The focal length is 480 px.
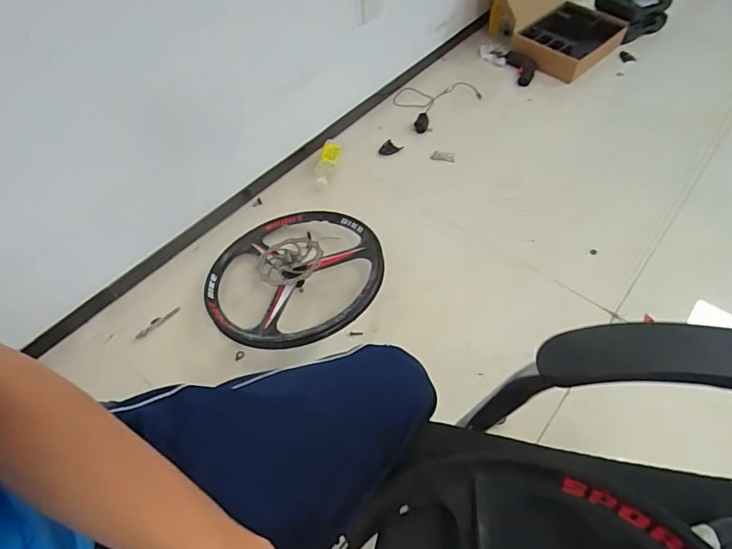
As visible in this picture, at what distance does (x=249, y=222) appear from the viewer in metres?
1.314

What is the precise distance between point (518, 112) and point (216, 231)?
3.494 feet

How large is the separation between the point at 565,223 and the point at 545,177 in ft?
0.611

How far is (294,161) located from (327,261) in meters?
0.466

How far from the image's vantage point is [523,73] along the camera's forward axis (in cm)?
168.3

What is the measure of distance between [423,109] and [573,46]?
59.6 cm

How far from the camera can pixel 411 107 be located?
1.619 metres

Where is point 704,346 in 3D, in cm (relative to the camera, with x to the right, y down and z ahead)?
(24.0, 5.1, 34.6)

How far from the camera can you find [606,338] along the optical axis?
374mm

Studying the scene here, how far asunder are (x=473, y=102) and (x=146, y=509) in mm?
1625

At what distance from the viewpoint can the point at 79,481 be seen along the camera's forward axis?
0.309 meters

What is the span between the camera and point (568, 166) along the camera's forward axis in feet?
4.772

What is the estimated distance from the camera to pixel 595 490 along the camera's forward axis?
0.378 m

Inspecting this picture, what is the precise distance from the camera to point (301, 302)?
118.7 centimetres

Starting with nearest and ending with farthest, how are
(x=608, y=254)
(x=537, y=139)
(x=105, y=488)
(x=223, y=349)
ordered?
(x=105, y=488)
(x=223, y=349)
(x=608, y=254)
(x=537, y=139)

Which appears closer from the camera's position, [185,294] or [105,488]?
[105,488]

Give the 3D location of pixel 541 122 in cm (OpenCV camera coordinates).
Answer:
(57.5, -49.8, 158.0)

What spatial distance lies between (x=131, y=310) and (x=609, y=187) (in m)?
1.299

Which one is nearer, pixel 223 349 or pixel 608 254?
pixel 223 349

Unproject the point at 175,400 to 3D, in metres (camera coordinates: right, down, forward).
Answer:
(-0.183, 0.121, 0.459)

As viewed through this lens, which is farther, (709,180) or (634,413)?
(709,180)

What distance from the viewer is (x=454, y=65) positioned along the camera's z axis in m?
1.772

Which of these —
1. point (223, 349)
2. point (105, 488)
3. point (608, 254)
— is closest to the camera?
point (105, 488)
